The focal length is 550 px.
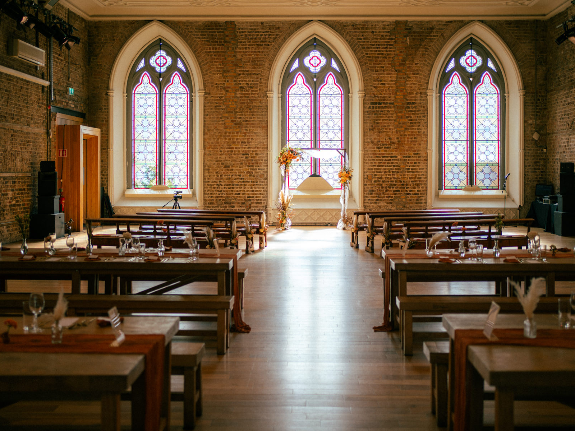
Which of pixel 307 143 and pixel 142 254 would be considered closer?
pixel 142 254

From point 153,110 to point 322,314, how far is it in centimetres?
1075

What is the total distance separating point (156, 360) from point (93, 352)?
0.26 m

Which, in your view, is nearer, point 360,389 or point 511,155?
point 360,389

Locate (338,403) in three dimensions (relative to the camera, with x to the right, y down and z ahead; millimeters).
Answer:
(289, 1064, 3092)

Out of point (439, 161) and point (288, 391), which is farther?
point (439, 161)

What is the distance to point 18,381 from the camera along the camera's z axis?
193 cm

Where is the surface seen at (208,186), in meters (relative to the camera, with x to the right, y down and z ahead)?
(-2.01, -0.74, 13.89)

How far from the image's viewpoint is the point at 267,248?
9.92 m

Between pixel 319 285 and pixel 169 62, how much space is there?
9.78 m

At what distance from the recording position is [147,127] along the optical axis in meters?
14.5

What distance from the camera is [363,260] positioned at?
838 centimetres

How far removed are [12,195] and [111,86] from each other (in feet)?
14.7

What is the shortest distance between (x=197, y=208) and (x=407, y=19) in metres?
7.04

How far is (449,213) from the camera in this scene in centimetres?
1065

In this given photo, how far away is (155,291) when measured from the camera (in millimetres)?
5372

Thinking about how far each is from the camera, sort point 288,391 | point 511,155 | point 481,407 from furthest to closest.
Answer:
point 511,155 > point 288,391 > point 481,407

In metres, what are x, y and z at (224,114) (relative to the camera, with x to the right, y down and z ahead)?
(-1.58, -2.55, 13.83)

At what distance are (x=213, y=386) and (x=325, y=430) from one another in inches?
35.0

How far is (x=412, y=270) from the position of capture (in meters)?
4.40

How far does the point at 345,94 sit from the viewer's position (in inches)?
565

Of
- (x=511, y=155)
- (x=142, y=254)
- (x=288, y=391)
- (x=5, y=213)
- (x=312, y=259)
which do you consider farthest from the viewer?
(x=511, y=155)

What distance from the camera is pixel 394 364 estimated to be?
3761mm
